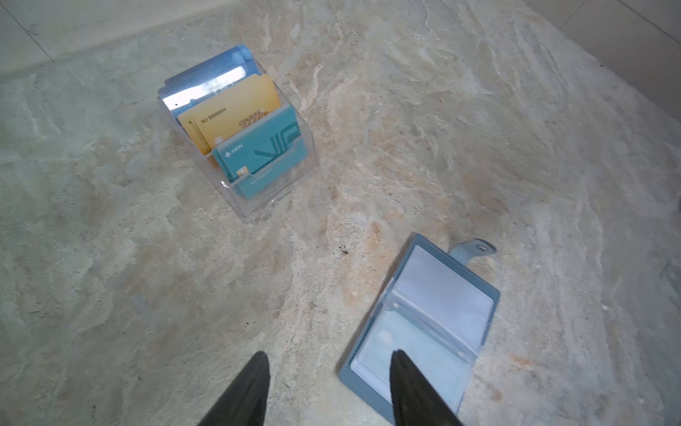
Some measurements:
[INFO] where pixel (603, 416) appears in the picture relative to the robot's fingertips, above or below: below
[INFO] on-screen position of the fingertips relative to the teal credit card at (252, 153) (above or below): below
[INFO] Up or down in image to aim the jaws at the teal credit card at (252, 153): up
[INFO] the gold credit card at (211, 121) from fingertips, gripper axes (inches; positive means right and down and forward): (-4, -3, +7)
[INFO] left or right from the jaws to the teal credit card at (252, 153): left
